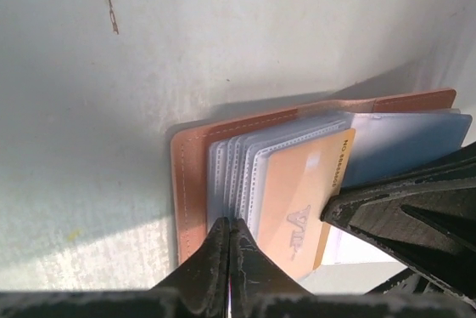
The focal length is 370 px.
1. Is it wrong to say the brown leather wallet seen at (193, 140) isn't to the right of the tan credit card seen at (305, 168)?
no
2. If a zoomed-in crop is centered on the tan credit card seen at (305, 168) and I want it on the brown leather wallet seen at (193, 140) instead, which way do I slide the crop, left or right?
left
